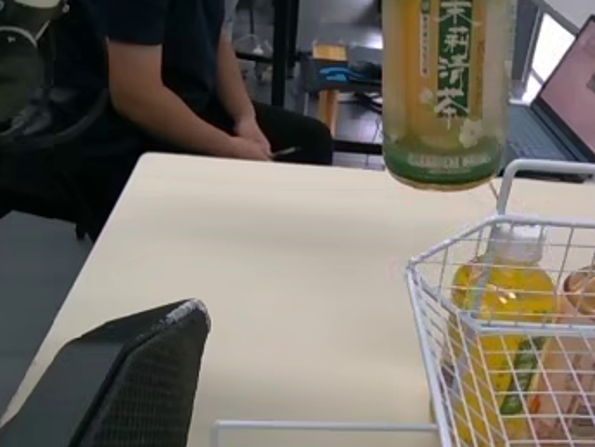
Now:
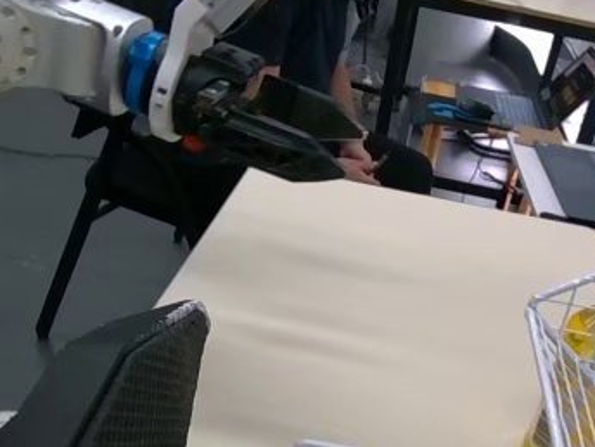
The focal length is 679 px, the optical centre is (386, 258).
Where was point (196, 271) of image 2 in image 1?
[96, 271]
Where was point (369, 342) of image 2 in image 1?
[279, 317]
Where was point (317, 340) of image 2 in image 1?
[227, 323]
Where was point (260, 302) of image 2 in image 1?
[166, 293]
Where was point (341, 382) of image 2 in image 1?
[255, 360]
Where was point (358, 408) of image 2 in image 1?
[274, 382]
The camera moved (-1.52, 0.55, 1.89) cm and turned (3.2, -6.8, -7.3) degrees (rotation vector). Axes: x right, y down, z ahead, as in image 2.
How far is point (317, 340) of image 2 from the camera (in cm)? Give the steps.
In image 1: (227, 323)
Lens distortion: small
Corrected for the turn = (227, 323) rotated by (-3.2, 6.8, 7.3) degrees = (300, 344)
Disparity in x = 300 − 317 = -17 px
Pixels from centre = 300 − 386 = -86 px
Depth = (focal length × move right − pixels from centre × move ahead) ÷ disparity = (679 × (-1.52) − (-86) × 1.89) ÷ (-17) = (-1032.08 − (-162.54)) ÷ (-17) = -869.54 ÷ (-17) = 51.1 cm
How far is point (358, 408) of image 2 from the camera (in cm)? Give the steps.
In image 1: (274, 382)
Lens distortion: small
Corrected for the turn = (274, 382) rotated by (-3.2, 6.8, 7.3) degrees = (337, 409)
Disparity in x = 337 − 358 = -21 px
Pixels from centre = 337 − 386 = -49 px
Depth = (focal length × move right − pixels from centre × move ahead) ÷ disparity = (679 × (-1.52) − (-49) × 1.89) ÷ (-21) = (-1032.08 − (-92.61)) ÷ (-21) = -939.47 ÷ (-21) = 44.7 cm
